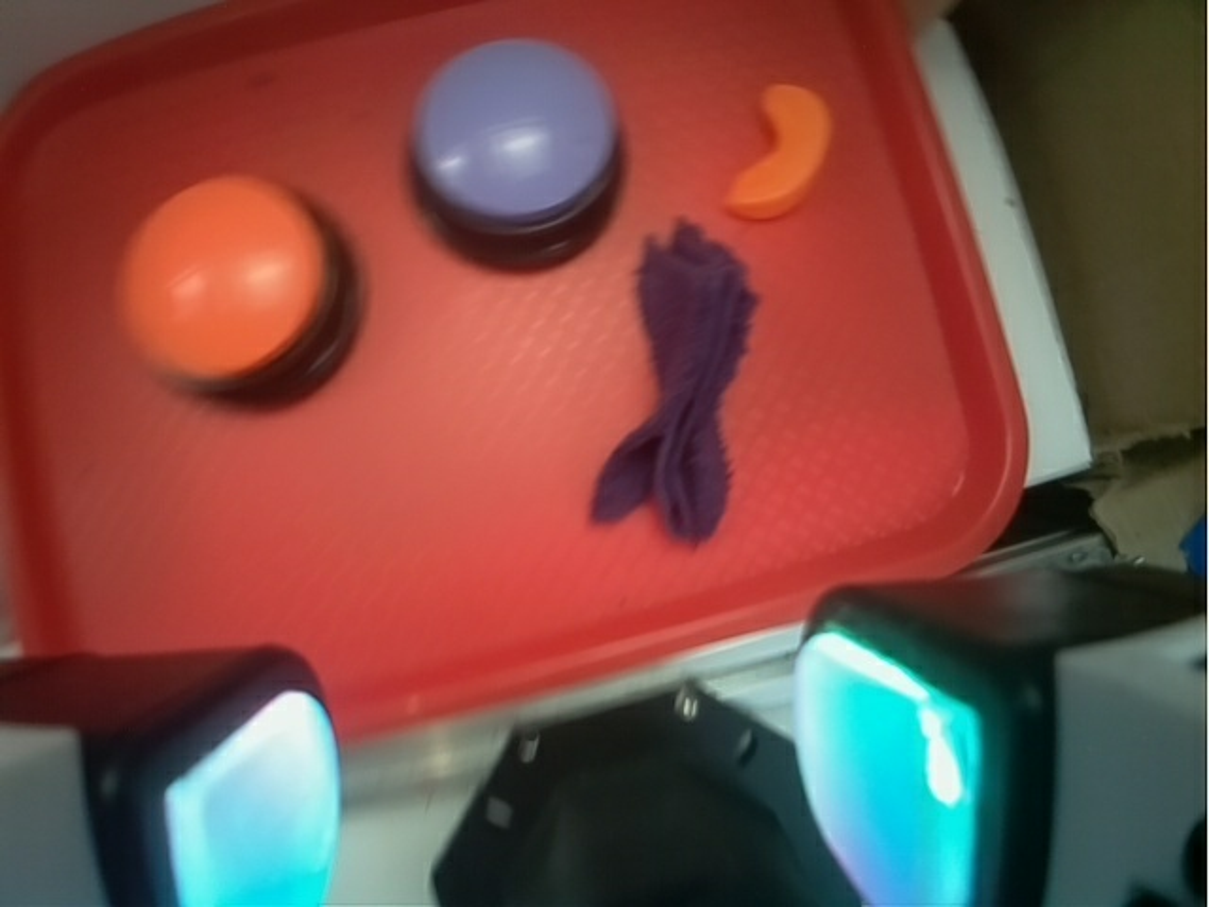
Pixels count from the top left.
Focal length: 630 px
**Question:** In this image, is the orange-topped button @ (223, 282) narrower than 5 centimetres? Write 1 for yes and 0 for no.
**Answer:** 0

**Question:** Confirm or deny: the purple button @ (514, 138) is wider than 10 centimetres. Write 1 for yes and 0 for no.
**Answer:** 0

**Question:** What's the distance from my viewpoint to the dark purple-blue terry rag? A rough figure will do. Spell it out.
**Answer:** twenty-five centimetres

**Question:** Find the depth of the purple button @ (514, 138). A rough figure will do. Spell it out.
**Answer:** twenty-two centimetres

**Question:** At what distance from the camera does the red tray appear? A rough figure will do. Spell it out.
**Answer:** twenty-five centimetres

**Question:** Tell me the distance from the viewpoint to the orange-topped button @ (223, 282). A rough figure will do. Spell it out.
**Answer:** twenty-one centimetres

